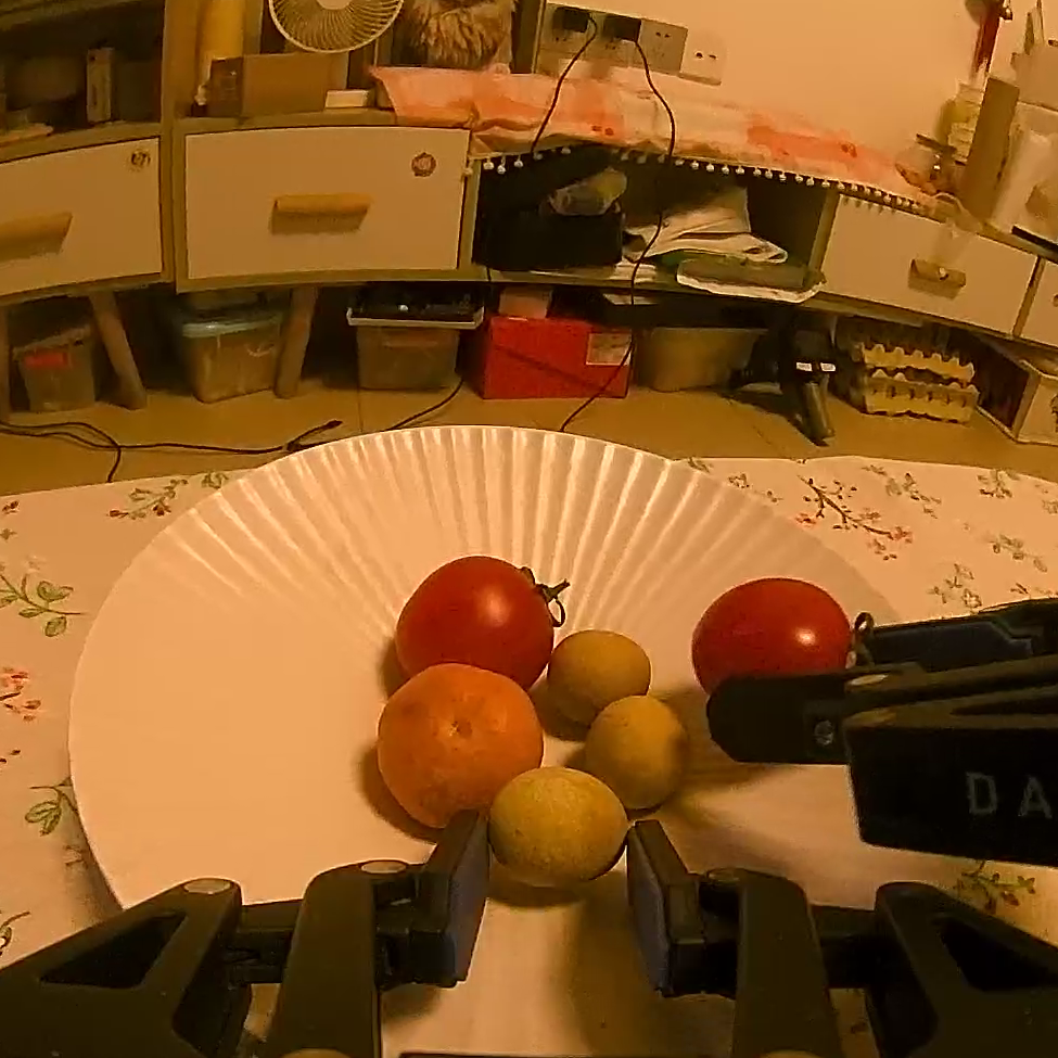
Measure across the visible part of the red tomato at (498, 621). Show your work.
True span: about 4.0 cm
Opposite edges: (399, 614), (555, 626)
Span in the image = sqrt((555 - 399)^2 + (626 - 614)^2) = 156 px
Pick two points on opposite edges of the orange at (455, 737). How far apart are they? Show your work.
True span: about 3.7 cm
Opposite edges: (388, 792), (520, 686)
Span in the image = sqrt((520 - 388)^2 + (792 - 686)^2) = 169 px
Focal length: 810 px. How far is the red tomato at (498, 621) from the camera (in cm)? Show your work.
Distance = focal length * true span / span in the image = 810 * 4.0 / 156 = 20.8 cm
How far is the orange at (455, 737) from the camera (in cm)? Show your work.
Distance = focal length * true span / span in the image = 810 * 3.7 / 169 = 17.7 cm
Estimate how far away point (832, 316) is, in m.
1.16
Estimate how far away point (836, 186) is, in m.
0.99
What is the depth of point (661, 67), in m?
1.05
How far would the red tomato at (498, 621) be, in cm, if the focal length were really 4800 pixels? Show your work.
Distance = focal length * true span / span in the image = 4800 * 4.0 / 156 = 123.1 cm
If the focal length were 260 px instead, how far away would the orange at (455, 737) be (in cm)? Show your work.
Distance = focal length * true span / span in the image = 260 * 3.7 / 169 = 5.7 cm
